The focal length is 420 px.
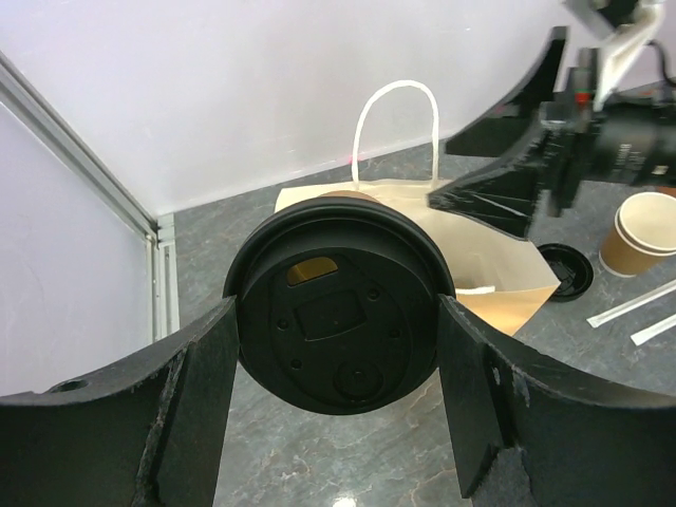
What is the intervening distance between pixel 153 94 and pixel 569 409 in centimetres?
65.4

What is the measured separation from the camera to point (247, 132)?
2.222 feet

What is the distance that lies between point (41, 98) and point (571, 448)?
0.691 metres

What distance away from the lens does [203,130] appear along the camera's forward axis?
0.653 m

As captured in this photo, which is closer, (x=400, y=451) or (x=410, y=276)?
(x=410, y=276)

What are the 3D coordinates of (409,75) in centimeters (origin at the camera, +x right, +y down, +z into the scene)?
(10.4, -28.7, 65.9)

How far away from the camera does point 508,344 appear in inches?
3.93

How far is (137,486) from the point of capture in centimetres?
7.3

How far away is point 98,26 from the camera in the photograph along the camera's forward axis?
49.7 centimetres

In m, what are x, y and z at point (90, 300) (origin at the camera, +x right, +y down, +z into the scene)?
(-0.350, 0.063, 0.567)

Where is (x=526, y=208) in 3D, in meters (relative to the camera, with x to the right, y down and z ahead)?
(0.127, -0.032, 0.287)

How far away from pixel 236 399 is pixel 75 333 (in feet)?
0.735

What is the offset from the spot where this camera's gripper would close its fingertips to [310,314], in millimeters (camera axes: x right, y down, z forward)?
(-11, 3, 0)

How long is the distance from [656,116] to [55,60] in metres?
0.633

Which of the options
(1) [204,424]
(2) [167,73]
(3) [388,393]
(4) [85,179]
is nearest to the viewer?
(1) [204,424]

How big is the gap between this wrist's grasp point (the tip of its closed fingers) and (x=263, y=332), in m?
0.029

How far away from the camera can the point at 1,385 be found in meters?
0.398

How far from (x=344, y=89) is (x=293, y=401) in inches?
23.02

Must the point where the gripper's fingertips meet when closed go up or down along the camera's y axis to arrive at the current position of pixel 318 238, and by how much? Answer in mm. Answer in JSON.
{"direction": "up", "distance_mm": 24}

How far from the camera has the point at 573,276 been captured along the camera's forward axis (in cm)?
59.6

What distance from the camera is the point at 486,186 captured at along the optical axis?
0.289m

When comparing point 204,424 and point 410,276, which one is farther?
point 410,276

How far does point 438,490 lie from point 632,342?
327mm

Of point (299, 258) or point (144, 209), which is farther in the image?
point (144, 209)

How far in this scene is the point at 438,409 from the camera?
544 millimetres

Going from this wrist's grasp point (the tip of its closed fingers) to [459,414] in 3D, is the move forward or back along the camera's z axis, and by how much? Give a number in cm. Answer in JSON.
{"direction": "back", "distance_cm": 3.0}

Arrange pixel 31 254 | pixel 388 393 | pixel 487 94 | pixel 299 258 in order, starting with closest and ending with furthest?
1. pixel 299 258
2. pixel 388 393
3. pixel 31 254
4. pixel 487 94
